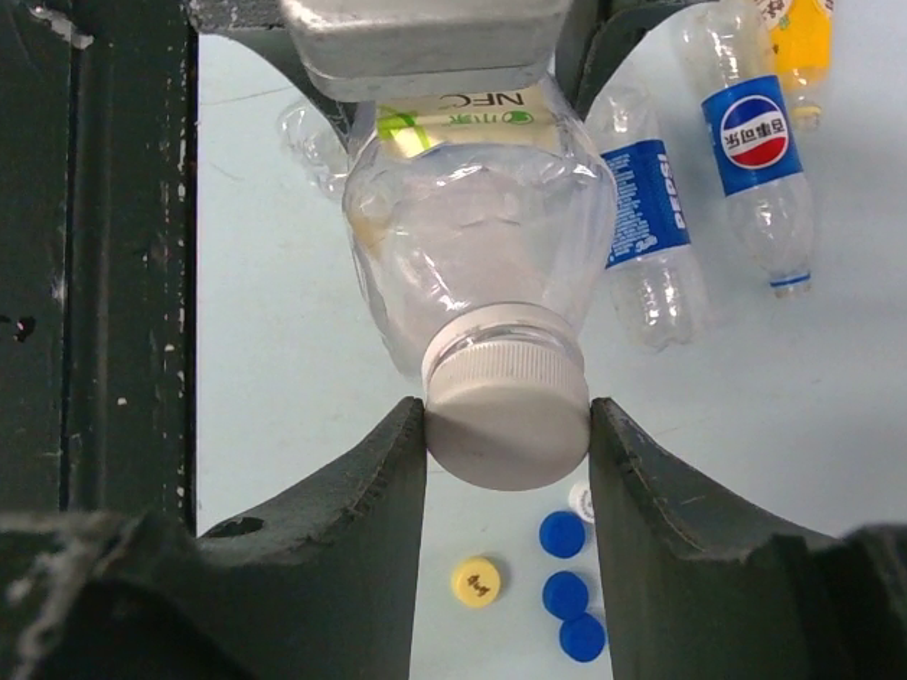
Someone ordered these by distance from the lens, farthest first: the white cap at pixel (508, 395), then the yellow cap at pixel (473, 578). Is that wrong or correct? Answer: wrong
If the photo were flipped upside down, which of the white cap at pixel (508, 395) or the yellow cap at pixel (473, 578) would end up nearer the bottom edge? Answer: the white cap
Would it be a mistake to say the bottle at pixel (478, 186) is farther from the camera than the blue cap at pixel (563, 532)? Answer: yes
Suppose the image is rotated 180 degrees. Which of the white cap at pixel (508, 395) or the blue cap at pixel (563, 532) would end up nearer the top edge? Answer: the blue cap
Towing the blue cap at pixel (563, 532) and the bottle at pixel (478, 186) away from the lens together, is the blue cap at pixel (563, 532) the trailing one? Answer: no
